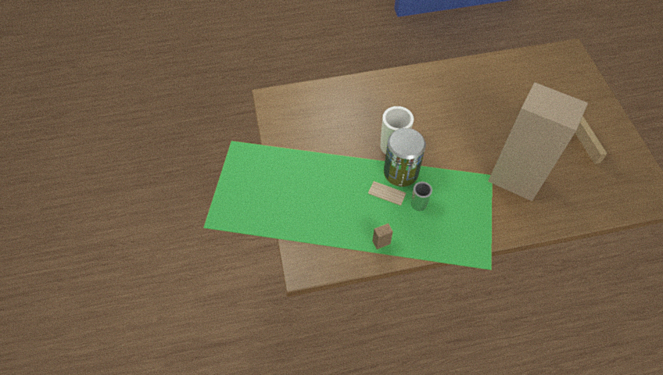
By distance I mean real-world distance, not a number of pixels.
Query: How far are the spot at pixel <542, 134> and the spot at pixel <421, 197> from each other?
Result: 245 mm.
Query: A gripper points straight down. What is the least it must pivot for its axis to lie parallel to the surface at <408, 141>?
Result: 90 degrees.
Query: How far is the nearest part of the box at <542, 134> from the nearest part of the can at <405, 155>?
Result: 144 mm.
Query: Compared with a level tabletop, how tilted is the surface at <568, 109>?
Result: 0 degrees.
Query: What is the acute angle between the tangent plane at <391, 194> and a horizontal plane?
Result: 0 degrees.
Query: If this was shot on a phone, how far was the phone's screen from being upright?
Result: 59 degrees.
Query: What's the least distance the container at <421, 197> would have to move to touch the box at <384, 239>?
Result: 82 mm.
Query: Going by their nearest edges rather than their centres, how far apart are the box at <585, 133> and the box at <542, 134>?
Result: 121 mm.
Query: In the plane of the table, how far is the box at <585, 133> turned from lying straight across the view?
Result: 75 degrees.
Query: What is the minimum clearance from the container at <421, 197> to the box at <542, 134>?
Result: 139 mm.
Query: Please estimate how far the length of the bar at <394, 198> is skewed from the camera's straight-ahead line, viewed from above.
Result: 66 degrees.
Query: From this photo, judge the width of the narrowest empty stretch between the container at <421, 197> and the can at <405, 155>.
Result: 27 mm.
